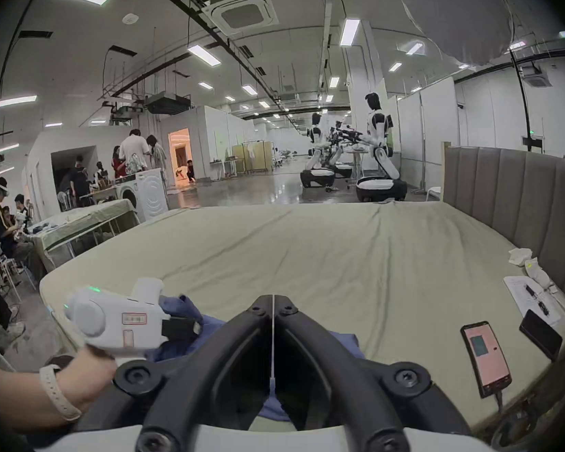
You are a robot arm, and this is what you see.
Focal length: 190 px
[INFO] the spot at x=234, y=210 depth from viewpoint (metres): 1.18
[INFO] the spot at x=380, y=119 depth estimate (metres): 2.01
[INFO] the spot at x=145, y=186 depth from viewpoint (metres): 2.36
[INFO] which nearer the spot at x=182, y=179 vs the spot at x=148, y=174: spot at x=148, y=174
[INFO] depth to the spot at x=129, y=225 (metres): 1.86
